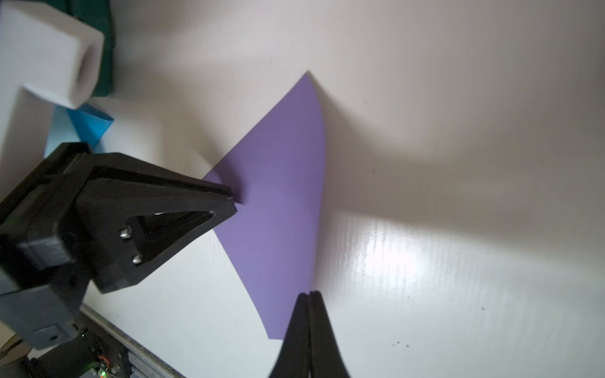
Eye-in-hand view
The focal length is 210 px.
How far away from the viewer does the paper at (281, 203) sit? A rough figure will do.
15 centimetres
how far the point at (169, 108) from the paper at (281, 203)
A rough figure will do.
12 centimetres
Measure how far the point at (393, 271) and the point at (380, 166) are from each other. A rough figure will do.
6 centimetres
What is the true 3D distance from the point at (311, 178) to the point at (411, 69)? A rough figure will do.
7 centimetres
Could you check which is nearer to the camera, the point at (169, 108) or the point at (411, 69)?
the point at (411, 69)
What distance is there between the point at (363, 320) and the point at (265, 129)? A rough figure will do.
14 centimetres
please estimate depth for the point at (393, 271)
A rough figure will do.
13 centimetres
